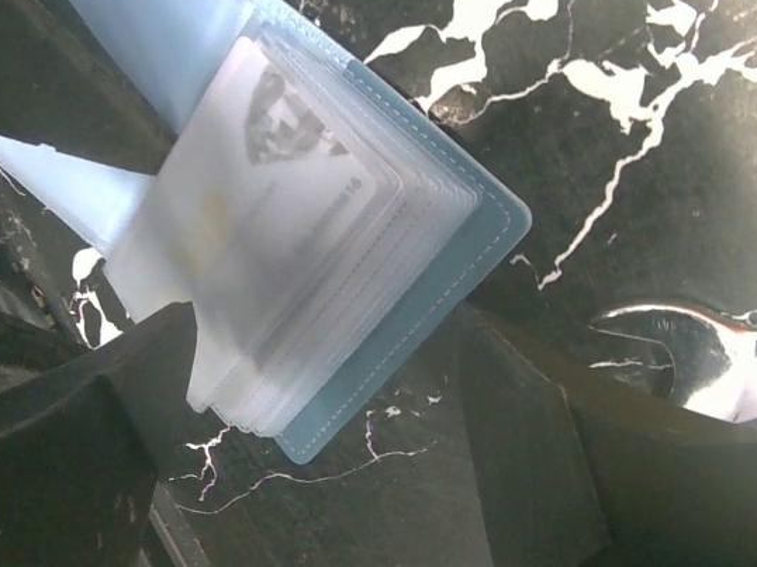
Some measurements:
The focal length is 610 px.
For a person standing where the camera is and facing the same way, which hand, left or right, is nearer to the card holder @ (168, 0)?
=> Left
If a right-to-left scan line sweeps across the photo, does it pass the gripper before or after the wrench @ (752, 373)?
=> After
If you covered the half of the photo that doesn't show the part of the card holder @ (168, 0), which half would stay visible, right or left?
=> Left
